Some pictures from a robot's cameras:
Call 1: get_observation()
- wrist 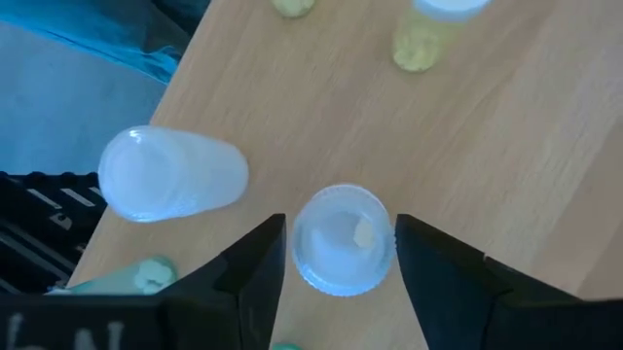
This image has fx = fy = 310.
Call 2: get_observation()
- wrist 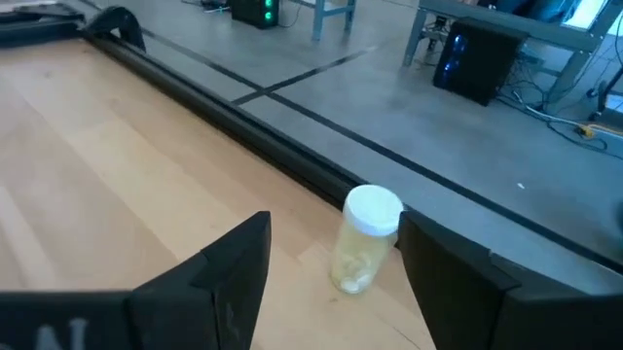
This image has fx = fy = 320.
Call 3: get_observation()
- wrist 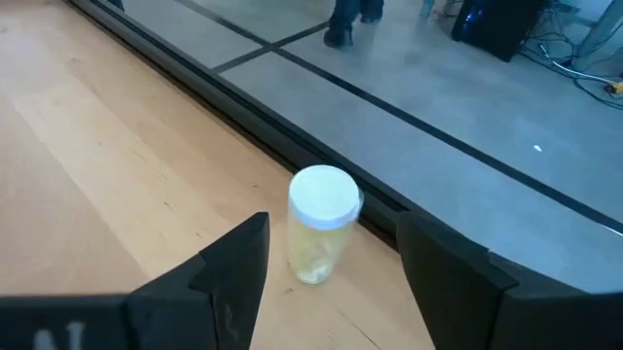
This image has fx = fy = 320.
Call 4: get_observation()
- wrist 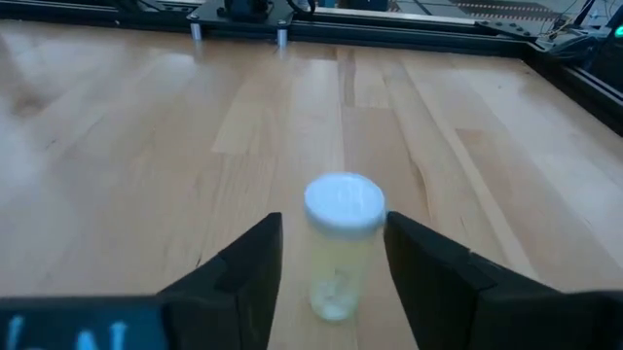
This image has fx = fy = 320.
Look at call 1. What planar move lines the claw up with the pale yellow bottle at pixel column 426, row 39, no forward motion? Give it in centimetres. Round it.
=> 4 centimeters to the right and 6 centimeters up to line up with the pale yellow bottle at pixel column 426, row 39.
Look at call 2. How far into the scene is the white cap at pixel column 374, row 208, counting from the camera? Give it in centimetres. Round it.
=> Looks like 15 centimeters.
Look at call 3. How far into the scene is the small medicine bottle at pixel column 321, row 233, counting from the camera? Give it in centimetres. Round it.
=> About 12 centimeters from the camera.
